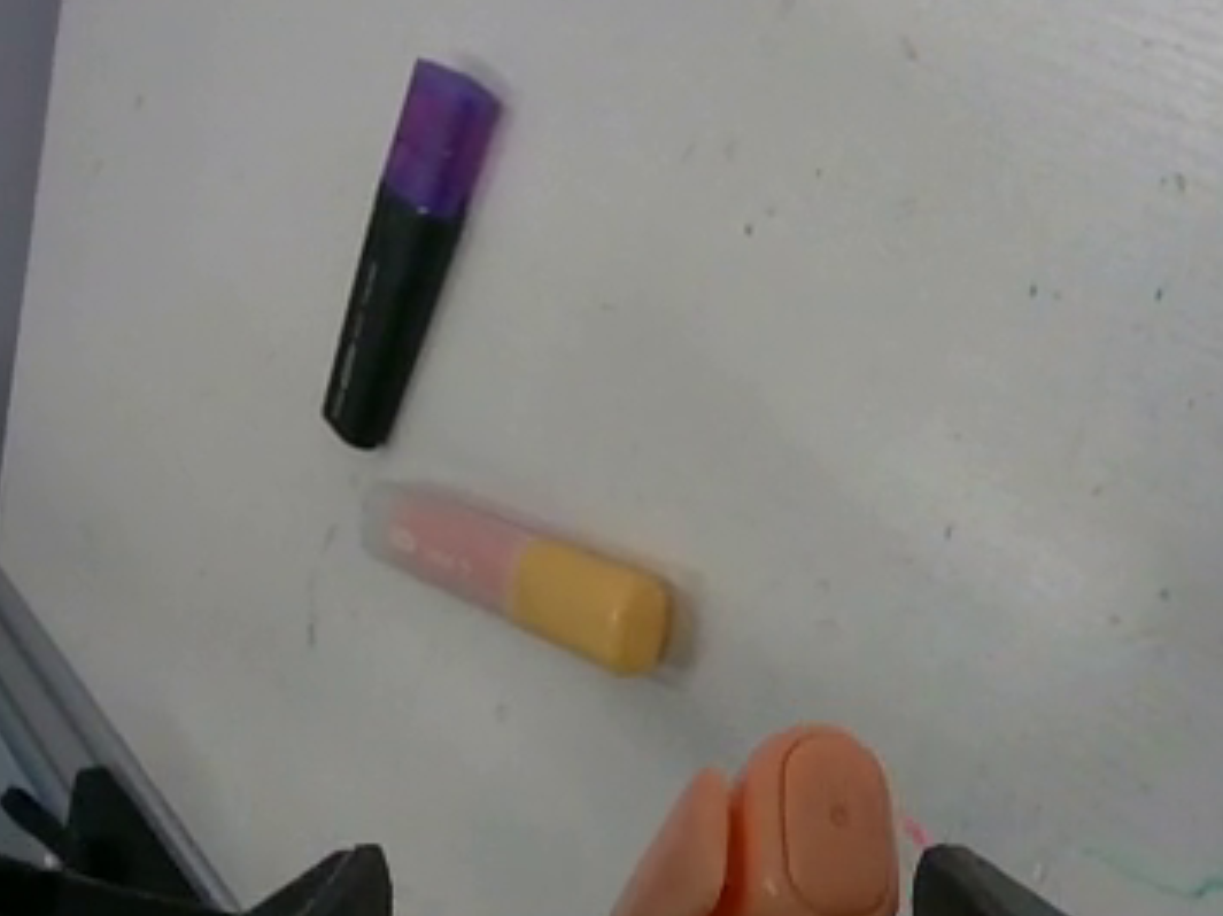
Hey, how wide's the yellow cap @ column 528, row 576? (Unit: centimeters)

2.3 cm.

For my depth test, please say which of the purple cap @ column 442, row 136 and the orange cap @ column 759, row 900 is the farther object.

The purple cap.

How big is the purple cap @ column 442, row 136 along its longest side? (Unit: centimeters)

3.5 cm.

